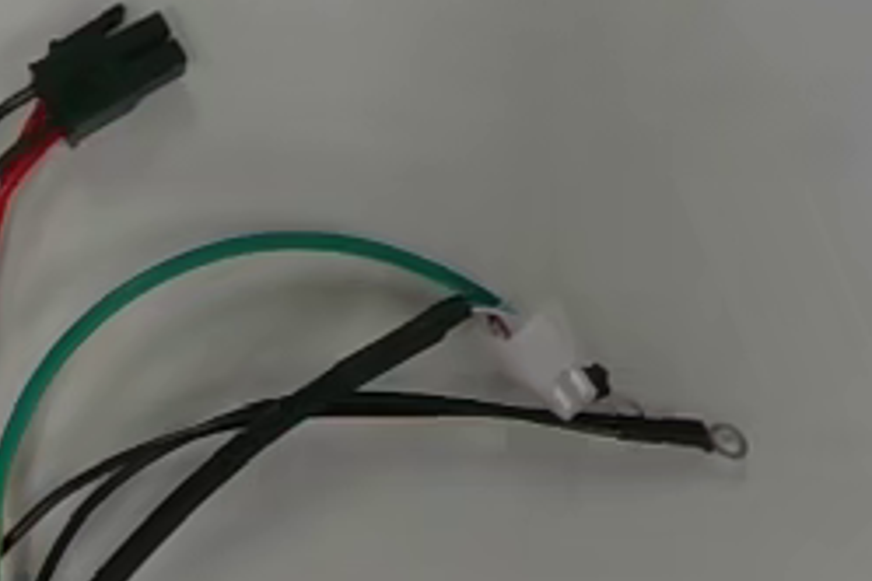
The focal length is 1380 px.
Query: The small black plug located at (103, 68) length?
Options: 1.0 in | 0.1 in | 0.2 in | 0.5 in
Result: 1.0 in
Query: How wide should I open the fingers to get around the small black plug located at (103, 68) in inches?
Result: 0.6 in
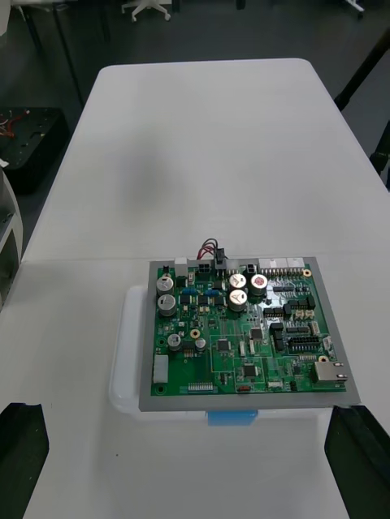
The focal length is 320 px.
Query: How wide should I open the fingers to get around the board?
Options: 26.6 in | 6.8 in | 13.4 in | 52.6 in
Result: 6.8 in
